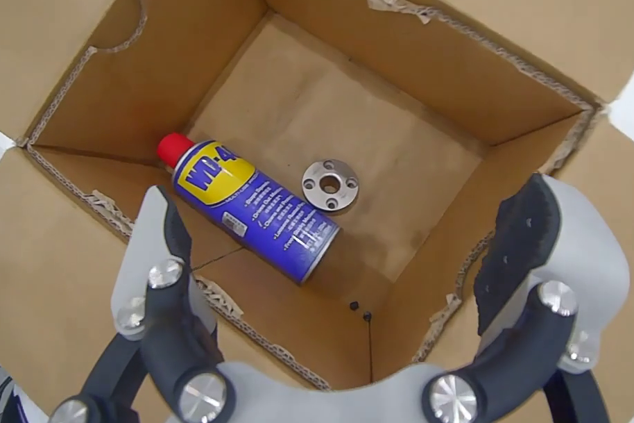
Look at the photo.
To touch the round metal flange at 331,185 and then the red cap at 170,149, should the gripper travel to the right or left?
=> Left
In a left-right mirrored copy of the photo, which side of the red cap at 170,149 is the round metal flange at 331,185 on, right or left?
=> Left
